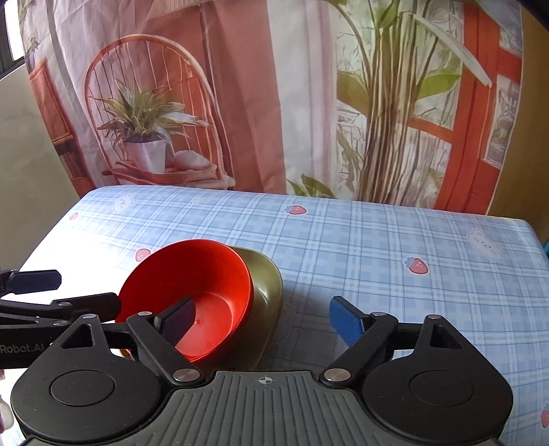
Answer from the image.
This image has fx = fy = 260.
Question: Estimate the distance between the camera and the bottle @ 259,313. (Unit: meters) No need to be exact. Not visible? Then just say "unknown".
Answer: unknown

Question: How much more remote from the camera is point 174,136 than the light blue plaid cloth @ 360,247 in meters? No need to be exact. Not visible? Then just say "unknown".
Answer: approx. 0.19 m

